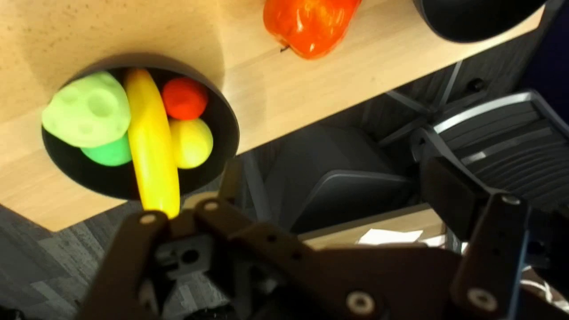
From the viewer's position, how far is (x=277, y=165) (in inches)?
65.78

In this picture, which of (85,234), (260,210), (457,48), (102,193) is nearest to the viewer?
(102,193)

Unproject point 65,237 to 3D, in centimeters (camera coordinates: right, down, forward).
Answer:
(-116.1, 41.3, 173.6)

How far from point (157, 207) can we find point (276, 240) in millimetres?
257

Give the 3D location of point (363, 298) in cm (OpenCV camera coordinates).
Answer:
(1.7, 2.9, 6.9)

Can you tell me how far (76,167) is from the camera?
32.3 centimetres

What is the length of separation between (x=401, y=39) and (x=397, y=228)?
894 mm

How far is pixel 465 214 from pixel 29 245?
7.030ft

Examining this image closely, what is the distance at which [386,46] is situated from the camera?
15.16 inches

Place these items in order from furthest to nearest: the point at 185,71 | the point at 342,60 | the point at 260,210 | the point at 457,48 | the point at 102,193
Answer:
the point at 260,210 > the point at 457,48 > the point at 342,60 > the point at 102,193 > the point at 185,71

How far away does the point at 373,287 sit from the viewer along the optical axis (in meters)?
0.071

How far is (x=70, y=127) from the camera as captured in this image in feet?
0.817

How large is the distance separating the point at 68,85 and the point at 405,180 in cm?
137.7

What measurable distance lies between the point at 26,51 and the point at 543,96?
2.108 meters

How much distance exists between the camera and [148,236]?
95 millimetres

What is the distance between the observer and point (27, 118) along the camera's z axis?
0.329m

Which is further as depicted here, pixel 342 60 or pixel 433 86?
pixel 433 86

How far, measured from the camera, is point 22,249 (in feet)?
5.614

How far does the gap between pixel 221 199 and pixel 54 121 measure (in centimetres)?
20.2

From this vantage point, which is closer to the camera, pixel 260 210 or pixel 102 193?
pixel 102 193

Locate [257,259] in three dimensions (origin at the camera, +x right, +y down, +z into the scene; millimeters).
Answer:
(-7, 27, 87)

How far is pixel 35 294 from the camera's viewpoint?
2025mm

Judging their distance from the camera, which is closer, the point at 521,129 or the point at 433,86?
the point at 521,129
